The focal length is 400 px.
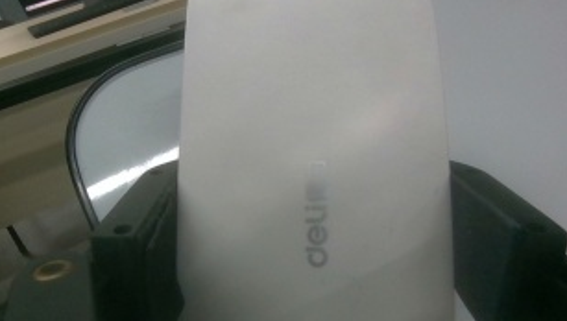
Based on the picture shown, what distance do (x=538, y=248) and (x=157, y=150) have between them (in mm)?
115

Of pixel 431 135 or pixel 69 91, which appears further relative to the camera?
pixel 69 91

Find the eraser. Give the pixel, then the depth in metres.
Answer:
[314, 170], 0.088 metres

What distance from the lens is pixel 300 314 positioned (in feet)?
0.277

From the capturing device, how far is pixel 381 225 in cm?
8.7

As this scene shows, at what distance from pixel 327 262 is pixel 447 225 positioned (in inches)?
1.11

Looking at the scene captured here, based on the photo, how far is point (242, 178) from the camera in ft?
0.286

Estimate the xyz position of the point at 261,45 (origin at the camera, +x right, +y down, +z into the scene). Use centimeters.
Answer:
(-0.5, -2.7, 9.3)

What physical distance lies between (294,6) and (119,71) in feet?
0.251

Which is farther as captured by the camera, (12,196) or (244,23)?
(12,196)

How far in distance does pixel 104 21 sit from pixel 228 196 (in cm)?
134.6

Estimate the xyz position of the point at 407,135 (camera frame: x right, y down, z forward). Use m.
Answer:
(0.028, -0.006, 0.091)

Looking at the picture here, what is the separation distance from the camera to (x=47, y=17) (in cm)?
142.7

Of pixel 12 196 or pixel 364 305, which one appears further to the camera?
pixel 12 196

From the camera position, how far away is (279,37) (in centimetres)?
9.4

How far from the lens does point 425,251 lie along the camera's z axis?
8.8 centimetres

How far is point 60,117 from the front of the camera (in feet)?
4.026

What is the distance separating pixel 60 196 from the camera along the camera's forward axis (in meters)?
1.337
